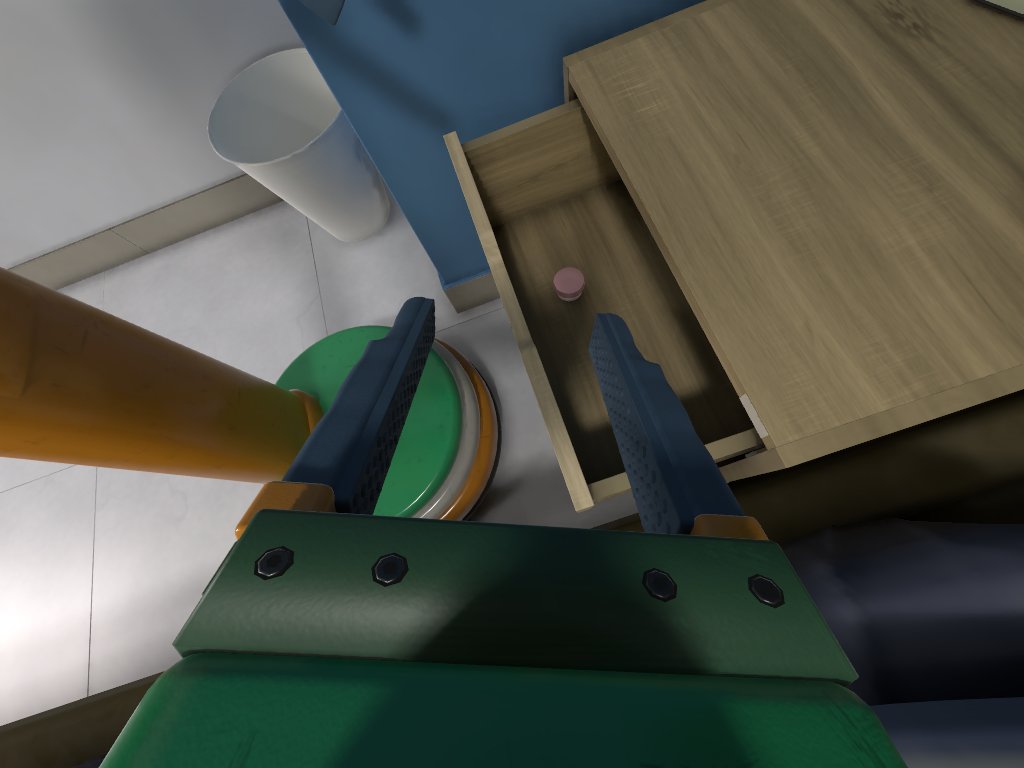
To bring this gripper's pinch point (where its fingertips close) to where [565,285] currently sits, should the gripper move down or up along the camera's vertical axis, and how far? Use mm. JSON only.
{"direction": "up", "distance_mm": 106}

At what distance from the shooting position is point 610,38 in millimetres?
492

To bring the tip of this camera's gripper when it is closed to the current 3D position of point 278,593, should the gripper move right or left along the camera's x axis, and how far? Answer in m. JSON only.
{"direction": "left", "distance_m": 0.030}

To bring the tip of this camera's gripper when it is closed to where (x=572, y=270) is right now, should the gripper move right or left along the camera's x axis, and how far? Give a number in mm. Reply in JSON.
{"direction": "right", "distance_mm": 80}

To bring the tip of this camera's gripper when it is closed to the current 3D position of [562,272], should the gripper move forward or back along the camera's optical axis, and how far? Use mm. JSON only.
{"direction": "forward", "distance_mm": 385}

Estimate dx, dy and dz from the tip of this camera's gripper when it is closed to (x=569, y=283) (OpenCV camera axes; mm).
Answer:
(75, -108, 378)

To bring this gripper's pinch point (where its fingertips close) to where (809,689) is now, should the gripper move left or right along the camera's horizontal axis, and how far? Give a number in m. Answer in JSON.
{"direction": "right", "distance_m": 0.033}

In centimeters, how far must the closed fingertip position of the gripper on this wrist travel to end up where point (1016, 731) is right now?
29.9

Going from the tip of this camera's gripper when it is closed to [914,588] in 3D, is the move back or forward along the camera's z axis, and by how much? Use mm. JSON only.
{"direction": "forward", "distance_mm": 105}

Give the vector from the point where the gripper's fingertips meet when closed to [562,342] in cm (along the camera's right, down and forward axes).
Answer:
(6.6, -3.1, 38.5)

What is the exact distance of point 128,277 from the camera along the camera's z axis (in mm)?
1125

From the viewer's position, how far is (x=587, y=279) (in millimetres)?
574

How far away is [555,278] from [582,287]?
0.124ft

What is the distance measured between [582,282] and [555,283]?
0.035 metres

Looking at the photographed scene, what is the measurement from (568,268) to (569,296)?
0.126 feet

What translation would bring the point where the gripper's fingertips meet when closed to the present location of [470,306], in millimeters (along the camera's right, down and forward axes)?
(-93, -147, 748)

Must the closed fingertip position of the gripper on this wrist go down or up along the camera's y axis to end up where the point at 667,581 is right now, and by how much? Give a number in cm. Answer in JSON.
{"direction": "down", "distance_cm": 5.1}

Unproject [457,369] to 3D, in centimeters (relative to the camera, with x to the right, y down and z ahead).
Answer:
(-9.4, -2.5, 71.1)

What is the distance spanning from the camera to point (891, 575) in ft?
0.932

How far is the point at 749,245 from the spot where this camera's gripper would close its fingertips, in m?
0.299
